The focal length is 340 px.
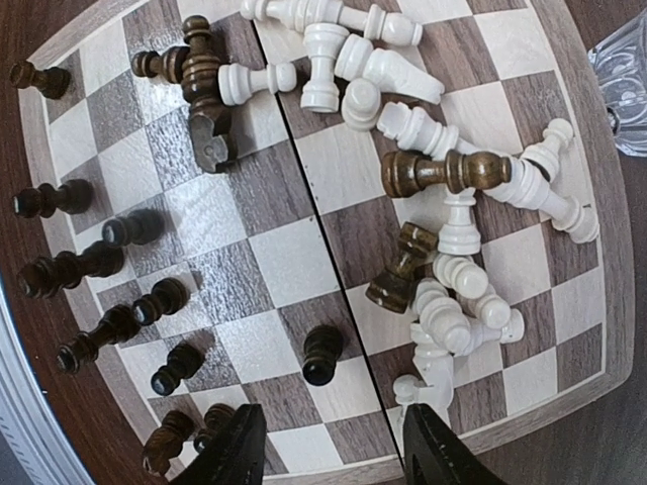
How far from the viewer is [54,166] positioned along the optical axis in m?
0.134

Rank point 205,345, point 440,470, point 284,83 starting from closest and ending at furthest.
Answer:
point 440,470 → point 284,83 → point 205,345

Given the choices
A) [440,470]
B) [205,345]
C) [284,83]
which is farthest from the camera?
[205,345]

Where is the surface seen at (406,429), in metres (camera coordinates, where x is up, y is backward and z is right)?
(-0.055, -0.087, 0.023)

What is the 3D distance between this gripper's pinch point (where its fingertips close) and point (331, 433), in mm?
66

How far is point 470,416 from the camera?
14.1cm

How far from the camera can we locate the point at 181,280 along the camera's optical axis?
0.138 m

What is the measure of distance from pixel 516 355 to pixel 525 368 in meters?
0.010

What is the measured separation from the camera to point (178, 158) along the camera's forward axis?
0.425ft

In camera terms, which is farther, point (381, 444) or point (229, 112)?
point (381, 444)

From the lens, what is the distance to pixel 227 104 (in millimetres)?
115

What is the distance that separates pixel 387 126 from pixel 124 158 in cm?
11.2

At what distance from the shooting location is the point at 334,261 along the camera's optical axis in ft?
0.440

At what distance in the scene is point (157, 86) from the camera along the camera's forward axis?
0.125 metres

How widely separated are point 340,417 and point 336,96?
0.136 metres

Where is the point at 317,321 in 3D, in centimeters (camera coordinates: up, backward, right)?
(-3.3, -13.7, -0.4)

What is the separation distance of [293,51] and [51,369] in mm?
265

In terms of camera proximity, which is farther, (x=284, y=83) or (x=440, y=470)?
(x=284, y=83)

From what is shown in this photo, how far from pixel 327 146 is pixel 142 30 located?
0.342 feet

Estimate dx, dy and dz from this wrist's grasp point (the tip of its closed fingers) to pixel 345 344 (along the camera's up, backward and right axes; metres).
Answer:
(0.012, -0.045, 0.005)

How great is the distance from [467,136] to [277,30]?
85mm

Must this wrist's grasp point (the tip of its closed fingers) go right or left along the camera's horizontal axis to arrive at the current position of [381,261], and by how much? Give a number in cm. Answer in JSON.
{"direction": "right", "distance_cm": 1.9}

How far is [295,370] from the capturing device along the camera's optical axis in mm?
141

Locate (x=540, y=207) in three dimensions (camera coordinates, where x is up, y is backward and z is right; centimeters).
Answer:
(1.2, -11.4, 8.1)

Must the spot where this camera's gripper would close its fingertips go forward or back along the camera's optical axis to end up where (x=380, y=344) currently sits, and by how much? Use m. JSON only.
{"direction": "forward", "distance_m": 0.045}

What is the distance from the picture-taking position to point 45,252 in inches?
6.62
